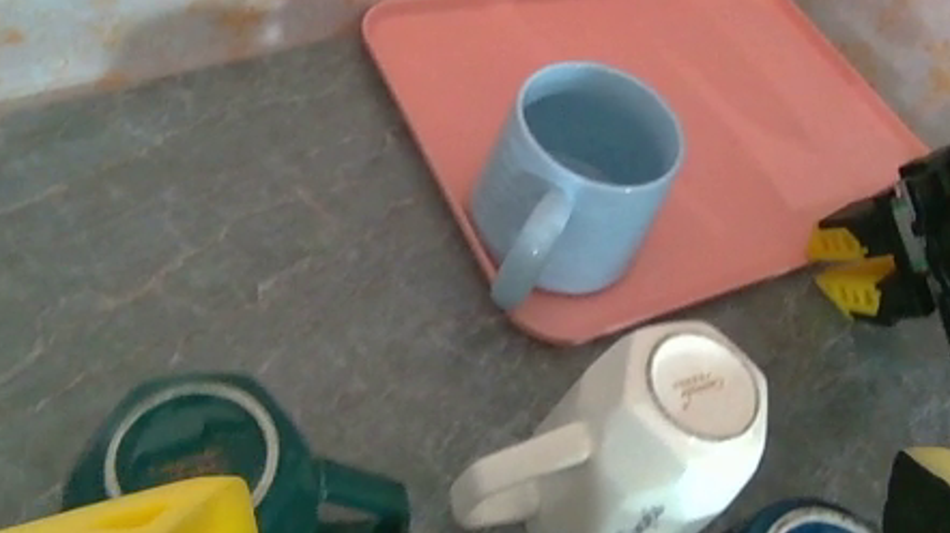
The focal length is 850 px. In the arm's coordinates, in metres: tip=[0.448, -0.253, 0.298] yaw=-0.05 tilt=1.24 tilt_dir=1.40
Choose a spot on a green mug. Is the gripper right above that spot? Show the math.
Green mug: pixel (181, 450)
Where the gripper would land: below the picture
Error right in the picture ≈ -0.062 m
Error up in the picture ≈ 0.074 m
Picture right, in the arm's axes = (cos(yaw), sin(yaw)) = (cos(-0.05), sin(-0.05)) = (0.999, -0.050)
Picture up, in the arm's axes = (-sin(yaw), cos(yaw)) = (0.050, 0.999)
Move = error right × picture right + error up × picture up = -0.062 × (0.999, -0.050) + 0.074 × (0.050, 0.999) = (-0.058, 0.077) m
Target = tip + move = (0.448, -0.253) + (-0.058, 0.077) = (0.390, -0.176) m
Length of the move = √((-0.058)² + 0.077²) = 0.096 m
Lined up (within 0.02 m)? 0.096 ≥ 0.02, so no
